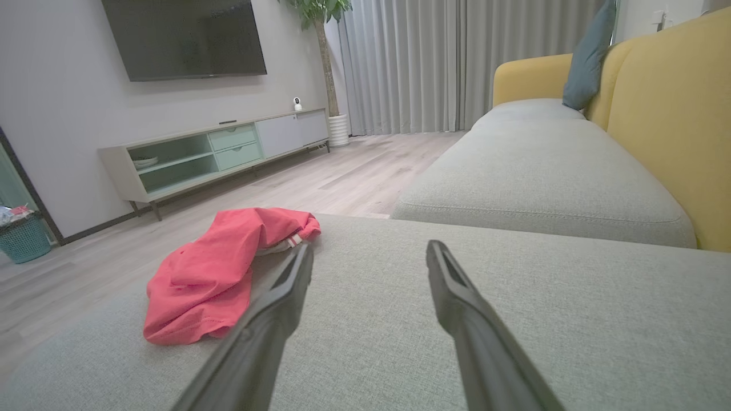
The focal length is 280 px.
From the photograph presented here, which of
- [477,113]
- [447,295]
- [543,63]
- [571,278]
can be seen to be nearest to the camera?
[447,295]

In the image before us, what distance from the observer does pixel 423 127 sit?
12.112 ft

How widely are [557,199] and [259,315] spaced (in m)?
0.600

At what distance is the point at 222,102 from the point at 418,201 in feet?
8.180

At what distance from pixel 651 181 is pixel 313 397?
75.7cm

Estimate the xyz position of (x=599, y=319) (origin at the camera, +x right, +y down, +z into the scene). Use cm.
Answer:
(19.0, 7.4, 22.3)

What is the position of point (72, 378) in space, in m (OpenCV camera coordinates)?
(-0.299, 0.152, 0.269)

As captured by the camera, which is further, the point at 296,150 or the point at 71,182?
the point at 296,150

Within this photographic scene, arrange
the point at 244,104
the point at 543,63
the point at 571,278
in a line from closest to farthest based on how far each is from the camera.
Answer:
the point at 571,278
the point at 543,63
the point at 244,104

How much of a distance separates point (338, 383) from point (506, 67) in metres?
2.927

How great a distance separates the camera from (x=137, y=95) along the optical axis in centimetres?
188.8

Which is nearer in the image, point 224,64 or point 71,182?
point 71,182

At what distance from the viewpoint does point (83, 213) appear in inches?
67.88

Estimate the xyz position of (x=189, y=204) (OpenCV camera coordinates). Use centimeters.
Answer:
(-131.8, -18.0, 208.6)

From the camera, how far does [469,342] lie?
70 millimetres

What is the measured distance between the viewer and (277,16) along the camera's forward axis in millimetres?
2812

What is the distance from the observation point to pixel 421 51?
332.7 cm

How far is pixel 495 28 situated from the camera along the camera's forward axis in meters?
2.926

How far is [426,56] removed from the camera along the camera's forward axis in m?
3.330

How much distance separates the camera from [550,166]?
2.086 feet

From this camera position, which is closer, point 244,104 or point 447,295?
point 447,295

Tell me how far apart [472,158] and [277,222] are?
61.4cm

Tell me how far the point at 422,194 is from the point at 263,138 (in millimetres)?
2173
